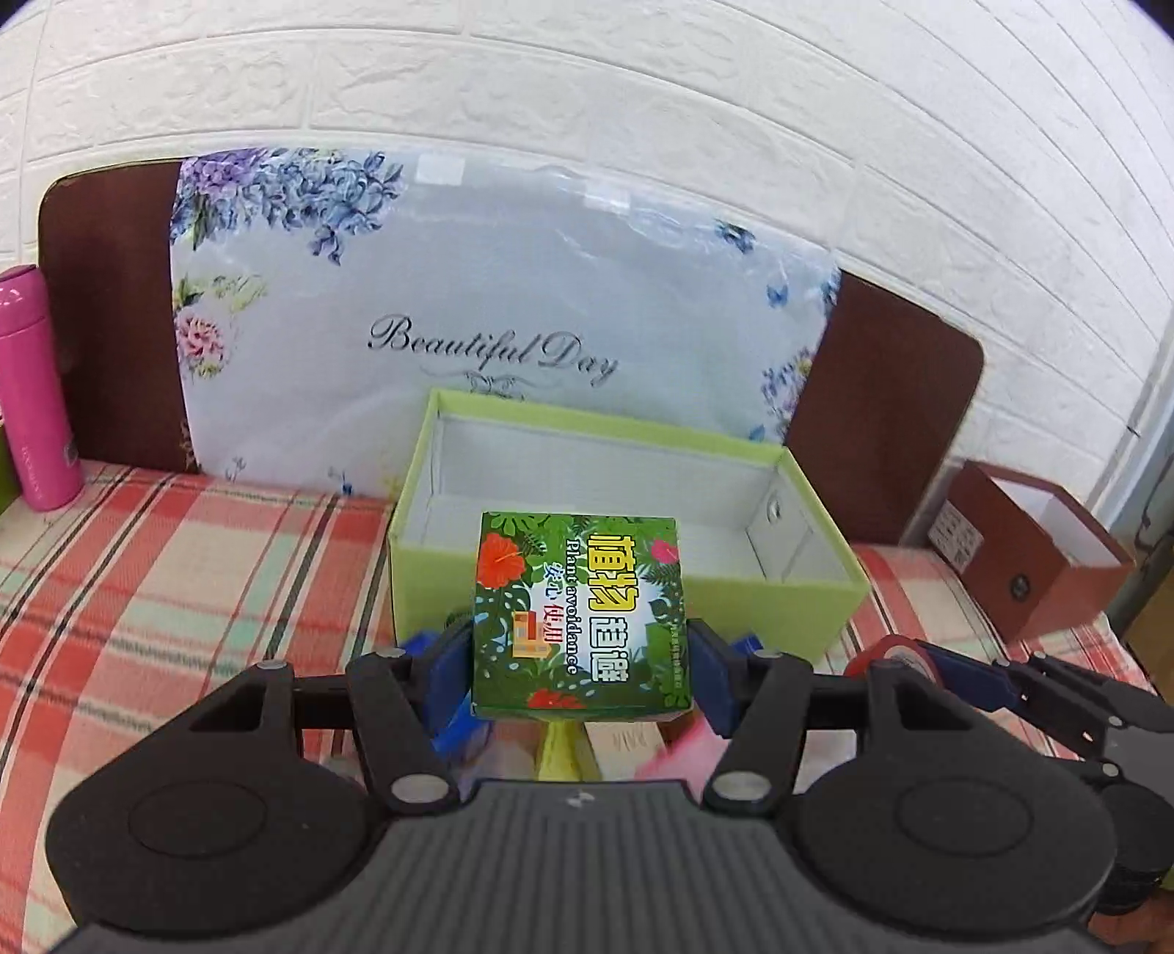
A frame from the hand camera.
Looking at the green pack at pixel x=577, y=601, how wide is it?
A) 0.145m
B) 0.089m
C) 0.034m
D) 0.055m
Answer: D) 0.055m
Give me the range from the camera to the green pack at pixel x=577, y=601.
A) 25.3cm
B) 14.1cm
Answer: B) 14.1cm
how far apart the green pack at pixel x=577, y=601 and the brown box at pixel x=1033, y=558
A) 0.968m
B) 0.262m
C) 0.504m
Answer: C) 0.504m
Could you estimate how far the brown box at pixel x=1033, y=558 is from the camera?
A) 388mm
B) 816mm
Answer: A) 388mm
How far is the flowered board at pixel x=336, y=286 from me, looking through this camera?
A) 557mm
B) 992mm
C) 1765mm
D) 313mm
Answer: D) 313mm
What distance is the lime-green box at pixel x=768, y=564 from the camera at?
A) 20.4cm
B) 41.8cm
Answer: B) 41.8cm
